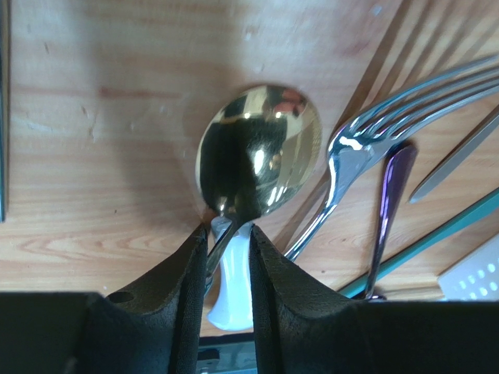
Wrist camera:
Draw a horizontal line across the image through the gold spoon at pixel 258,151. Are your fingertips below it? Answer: yes
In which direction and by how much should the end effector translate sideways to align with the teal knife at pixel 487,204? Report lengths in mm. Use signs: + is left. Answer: -126
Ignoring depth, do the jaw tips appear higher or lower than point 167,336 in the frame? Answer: higher
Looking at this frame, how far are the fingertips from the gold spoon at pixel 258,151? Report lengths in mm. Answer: 53
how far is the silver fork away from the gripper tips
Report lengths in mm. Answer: 77
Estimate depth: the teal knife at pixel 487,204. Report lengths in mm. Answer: 163
